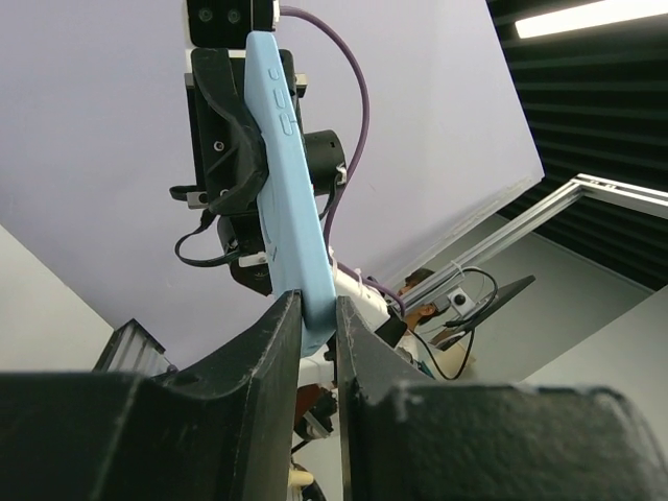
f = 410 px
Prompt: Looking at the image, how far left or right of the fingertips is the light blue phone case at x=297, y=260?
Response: 0.8 centimeters to the left

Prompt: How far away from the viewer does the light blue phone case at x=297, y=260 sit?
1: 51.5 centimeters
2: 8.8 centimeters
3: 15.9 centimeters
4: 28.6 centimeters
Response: 3

